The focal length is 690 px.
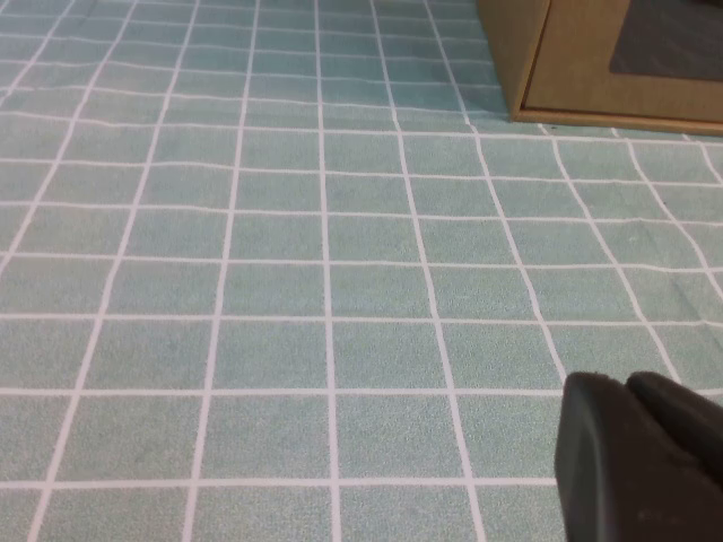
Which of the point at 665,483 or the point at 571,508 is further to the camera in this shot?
the point at 571,508

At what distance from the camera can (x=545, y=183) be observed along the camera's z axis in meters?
0.250

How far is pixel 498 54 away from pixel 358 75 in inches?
2.55

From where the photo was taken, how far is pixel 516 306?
19.9 centimetres

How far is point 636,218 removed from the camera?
23.7cm

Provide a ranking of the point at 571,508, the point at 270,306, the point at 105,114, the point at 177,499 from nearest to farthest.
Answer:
the point at 571,508
the point at 177,499
the point at 270,306
the point at 105,114

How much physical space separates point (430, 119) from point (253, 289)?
123 mm

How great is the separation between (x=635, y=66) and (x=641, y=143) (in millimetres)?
30

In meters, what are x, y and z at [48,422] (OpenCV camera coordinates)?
(-0.072, 0.033, 0.158)

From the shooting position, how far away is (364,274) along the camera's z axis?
0.670 feet

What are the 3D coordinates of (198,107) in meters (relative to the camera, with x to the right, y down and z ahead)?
(-0.065, -0.068, 0.273)

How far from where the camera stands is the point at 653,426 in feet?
0.313

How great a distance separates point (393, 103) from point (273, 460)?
0.179 metres

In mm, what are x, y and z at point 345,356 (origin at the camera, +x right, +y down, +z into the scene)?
(-5, 20, 179)

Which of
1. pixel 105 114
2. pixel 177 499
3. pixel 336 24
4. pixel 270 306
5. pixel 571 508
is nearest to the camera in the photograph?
pixel 571 508

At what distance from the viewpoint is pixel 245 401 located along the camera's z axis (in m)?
0.166

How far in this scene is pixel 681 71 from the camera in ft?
0.895

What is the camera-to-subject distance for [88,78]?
285 mm

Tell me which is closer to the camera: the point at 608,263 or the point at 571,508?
the point at 571,508

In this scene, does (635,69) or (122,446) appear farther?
(635,69)

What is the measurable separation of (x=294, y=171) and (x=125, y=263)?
0.231 feet

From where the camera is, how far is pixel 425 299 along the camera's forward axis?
198 millimetres

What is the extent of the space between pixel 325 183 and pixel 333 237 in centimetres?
3.1
